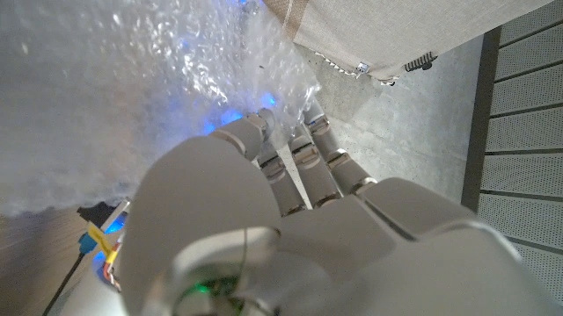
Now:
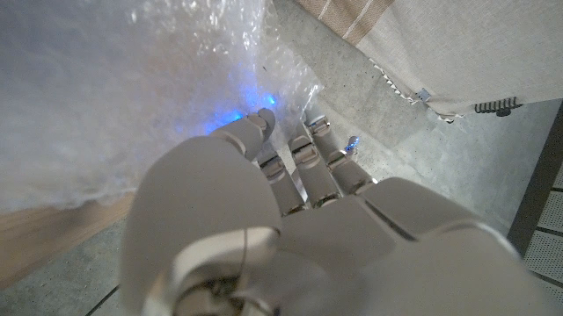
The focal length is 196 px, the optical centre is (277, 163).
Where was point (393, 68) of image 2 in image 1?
[330, 51]
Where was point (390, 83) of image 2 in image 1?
[332, 65]
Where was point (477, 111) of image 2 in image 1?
[407, 70]
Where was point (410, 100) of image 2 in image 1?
[354, 75]
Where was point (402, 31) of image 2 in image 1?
[326, 20]
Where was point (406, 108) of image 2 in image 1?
[353, 82]
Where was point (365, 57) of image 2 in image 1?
[305, 48]
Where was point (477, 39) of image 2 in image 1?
[384, 14]
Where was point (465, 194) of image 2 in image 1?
[422, 142]
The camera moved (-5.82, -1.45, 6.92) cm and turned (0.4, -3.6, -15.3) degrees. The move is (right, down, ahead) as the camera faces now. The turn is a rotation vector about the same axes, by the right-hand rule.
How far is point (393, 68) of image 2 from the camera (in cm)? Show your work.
In image 1: (330, 51)
Lens distortion: small, but non-square pixels can throw off triangulation
Estimated depth ≈ 73.7 cm
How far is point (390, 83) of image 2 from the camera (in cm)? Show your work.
In image 1: (332, 65)
Lens distortion: small, but non-square pixels can throw off triangulation
Estimated depth ≈ 81.4 cm
